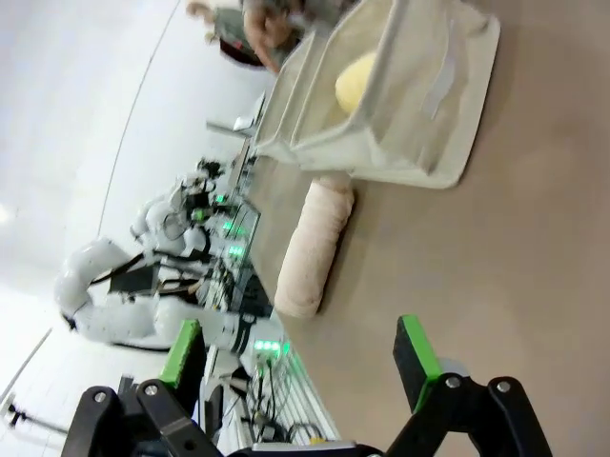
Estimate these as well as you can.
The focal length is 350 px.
Operator: How far does the spot at pixel [370, 151] lie from the point of view of this shot in m?
Robot: Roughly 0.32 meters
Operator: Which is more close to camera, the spot at pixel [335, 317] or the spot at pixel [212, 149]?
Robot: The spot at pixel [335, 317]
Operator: Which is nearer to the camera, would you say: the spot at pixel [494, 96] or the spot at pixel [151, 188]?
Robot: The spot at pixel [494, 96]
Operator: how far away is the spot at pixel [9, 228] from the camera in this shot
(in m)
Robot: Roughly 3.68 meters
Operator: Report the depth value at the spot at pixel [50, 307]. (in m)
Robot: Roughly 3.92 meters
Operator: Quick check: how far is the spot at pixel [370, 151] from the spot at pixel [494, 96] in m?
Robot: Roughly 0.15 meters
